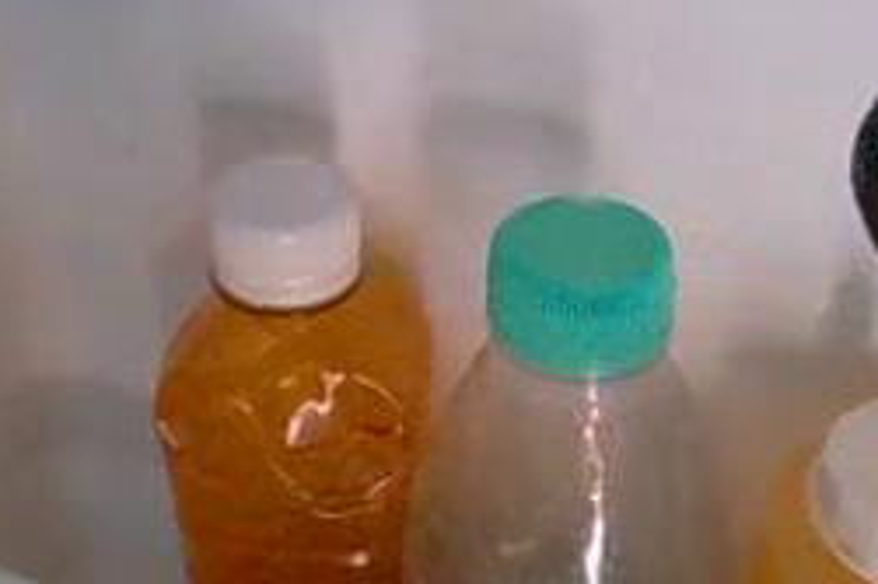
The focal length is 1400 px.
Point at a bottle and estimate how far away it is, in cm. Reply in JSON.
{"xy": [299, 372], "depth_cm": 24.9}
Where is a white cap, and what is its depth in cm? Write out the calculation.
Position in the image: (285, 211)
Edges: (285, 159), (285, 309)
Size in pixels = 309 - 159 = 150 px
Actual size ≈ 2.6 cm
Distance = focal length * actual size / size in pixels = 1400 * 2.6 / 150 = 24.3 cm
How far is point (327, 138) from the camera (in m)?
0.261
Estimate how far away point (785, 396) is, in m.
0.246
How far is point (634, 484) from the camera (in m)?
0.217
